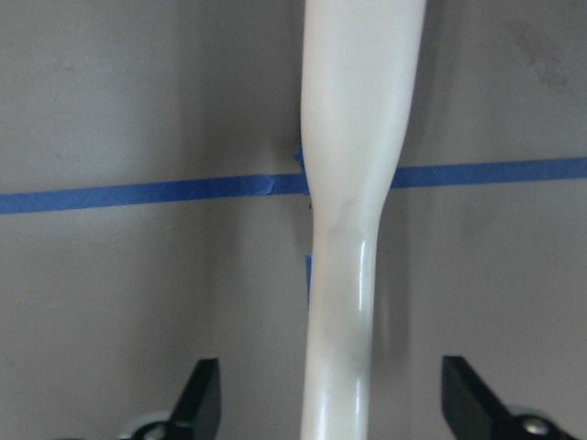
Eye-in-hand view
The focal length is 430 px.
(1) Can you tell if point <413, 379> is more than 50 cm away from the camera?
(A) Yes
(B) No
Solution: B
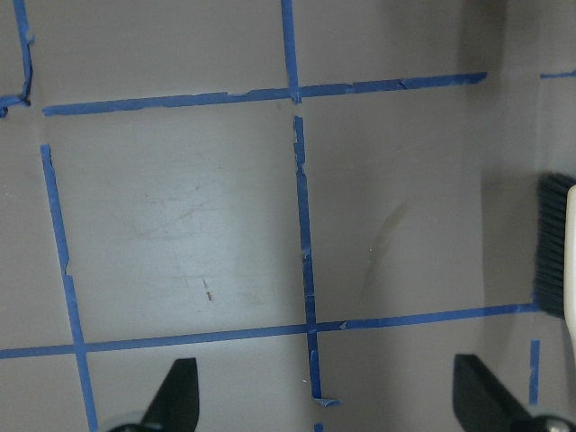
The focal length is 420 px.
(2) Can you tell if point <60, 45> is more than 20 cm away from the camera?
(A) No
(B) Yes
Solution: B
